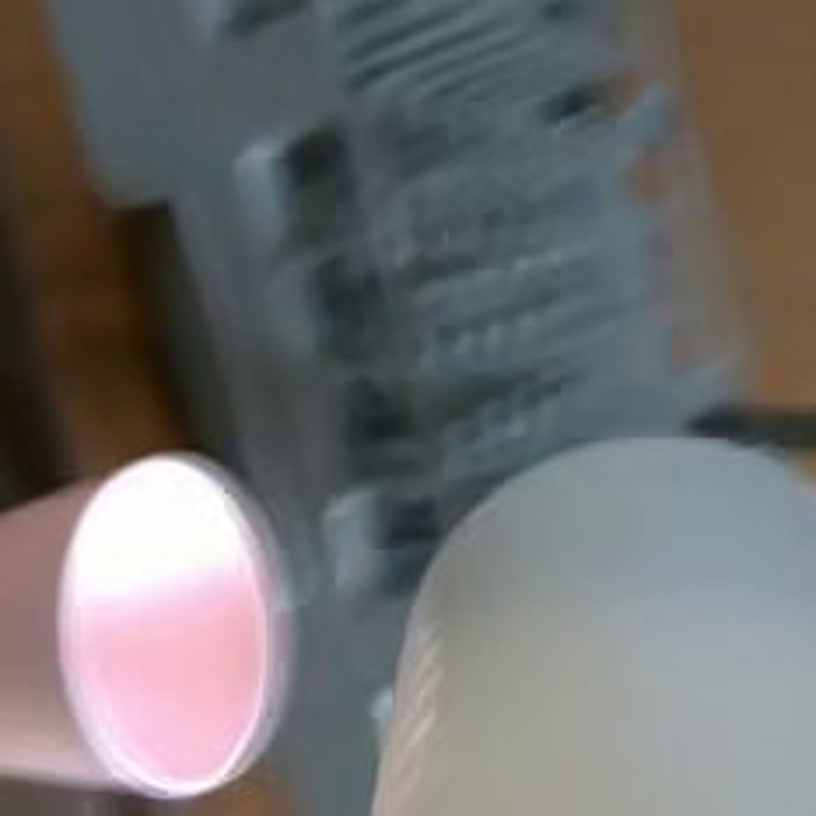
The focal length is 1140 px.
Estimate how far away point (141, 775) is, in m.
0.246
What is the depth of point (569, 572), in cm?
10.8
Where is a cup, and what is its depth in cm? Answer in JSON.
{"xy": [75, 632], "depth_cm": 23.4}
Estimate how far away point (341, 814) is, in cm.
41.9
